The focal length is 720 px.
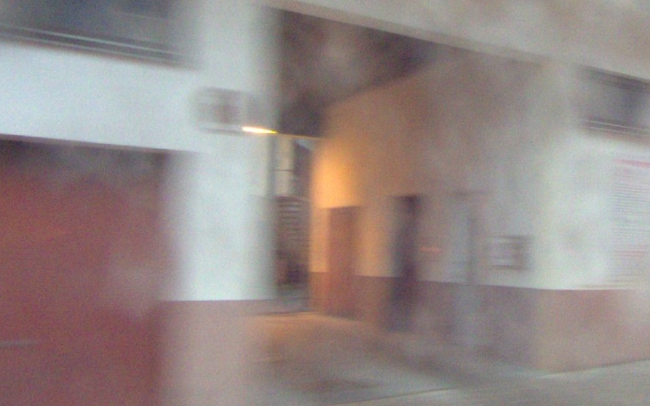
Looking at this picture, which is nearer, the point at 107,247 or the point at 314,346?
the point at 107,247

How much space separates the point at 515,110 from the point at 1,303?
561cm

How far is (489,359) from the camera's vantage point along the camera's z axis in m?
8.59

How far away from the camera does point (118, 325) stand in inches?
246

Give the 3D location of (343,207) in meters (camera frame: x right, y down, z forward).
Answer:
(0.36, 0.08, 13.04)

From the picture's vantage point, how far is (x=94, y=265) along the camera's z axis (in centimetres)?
623

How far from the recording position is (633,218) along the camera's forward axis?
8.37 metres

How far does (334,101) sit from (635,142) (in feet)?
21.2

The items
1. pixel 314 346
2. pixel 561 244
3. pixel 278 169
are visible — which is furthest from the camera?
pixel 278 169

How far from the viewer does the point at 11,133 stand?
231 inches

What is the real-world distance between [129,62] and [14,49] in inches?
30.1

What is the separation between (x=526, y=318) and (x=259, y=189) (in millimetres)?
3616

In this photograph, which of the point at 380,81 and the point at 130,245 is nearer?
the point at 130,245

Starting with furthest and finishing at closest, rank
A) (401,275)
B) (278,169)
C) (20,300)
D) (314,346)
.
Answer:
(278,169) > (401,275) > (314,346) > (20,300)

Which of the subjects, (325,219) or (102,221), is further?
(325,219)

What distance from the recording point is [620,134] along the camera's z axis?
8.31m

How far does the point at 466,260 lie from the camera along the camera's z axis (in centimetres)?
972

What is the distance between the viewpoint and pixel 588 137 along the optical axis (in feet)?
26.6

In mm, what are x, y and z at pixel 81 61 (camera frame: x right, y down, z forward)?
(-1794, -1023, 5990)

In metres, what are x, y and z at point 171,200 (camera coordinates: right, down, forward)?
(-1.24, -0.01, 6.39)

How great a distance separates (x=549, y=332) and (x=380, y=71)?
5450 mm

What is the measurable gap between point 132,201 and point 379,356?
3.73 metres

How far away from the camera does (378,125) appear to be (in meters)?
12.0
